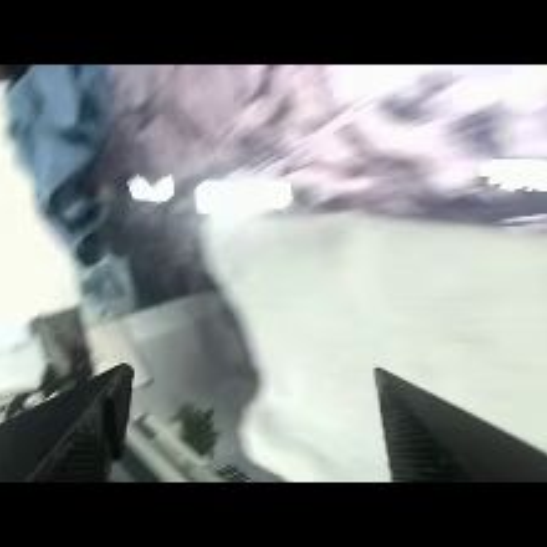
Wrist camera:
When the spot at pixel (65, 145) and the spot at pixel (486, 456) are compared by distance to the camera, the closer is the spot at pixel (486, 456).
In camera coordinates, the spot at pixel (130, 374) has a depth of 0.16 metres.
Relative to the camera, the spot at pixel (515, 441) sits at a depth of 0.12 metres.
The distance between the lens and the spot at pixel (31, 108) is 0.66 metres.
